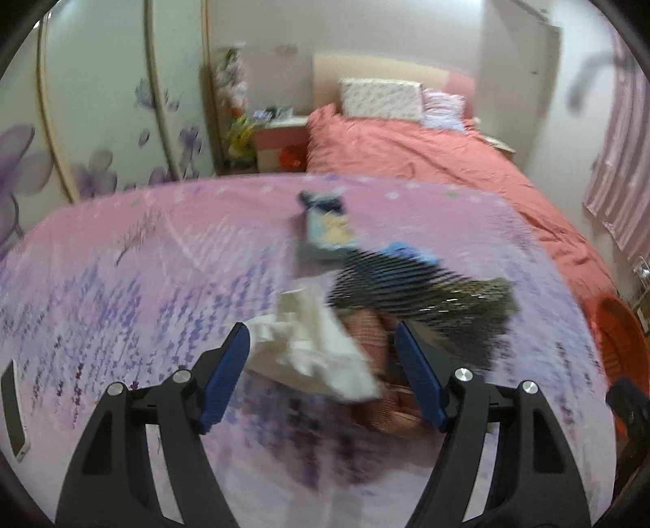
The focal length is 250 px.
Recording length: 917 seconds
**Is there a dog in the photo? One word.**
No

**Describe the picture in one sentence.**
A two-fingered gripper faces a cloth-covered surface with a few crumpled items on it, in a bedroom with a neatly made bed behind.

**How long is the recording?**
The recording is 917 seconds long.

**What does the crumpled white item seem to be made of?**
Thin cloth or paper

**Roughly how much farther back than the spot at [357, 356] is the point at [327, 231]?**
5 inches.

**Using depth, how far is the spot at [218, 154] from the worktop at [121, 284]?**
84 inches.

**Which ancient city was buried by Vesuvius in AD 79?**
Pompeii was buried by the eruption of Vesuvius in AD 79.

